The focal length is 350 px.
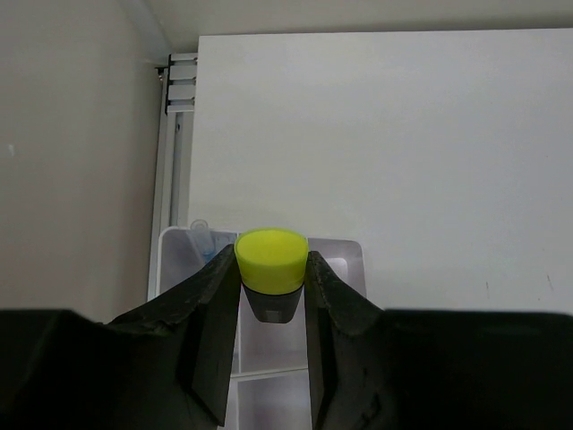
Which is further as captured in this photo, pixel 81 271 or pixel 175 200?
pixel 175 200

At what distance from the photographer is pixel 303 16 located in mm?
422

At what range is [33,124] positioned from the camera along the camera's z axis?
0.236 m

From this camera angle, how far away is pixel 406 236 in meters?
0.364

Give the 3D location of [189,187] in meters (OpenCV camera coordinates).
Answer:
(-0.109, -0.034, 0.394)

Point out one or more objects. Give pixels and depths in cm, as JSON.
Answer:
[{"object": "yellow cap", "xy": [271, 260], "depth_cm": 12.3}]

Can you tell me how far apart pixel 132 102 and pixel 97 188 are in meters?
0.131

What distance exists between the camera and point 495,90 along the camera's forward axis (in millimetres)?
415

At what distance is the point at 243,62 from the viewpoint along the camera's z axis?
16.82 inches

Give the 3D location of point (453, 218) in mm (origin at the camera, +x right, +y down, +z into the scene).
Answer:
(176, 0, 369)

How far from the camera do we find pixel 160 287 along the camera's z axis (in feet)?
0.708

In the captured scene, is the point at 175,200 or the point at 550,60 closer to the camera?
the point at 175,200

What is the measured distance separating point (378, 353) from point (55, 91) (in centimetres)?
31.1

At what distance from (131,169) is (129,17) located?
171mm

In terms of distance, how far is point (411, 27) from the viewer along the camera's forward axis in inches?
17.32

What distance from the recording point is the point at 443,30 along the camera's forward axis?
446 millimetres

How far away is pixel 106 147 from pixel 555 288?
46.2 centimetres
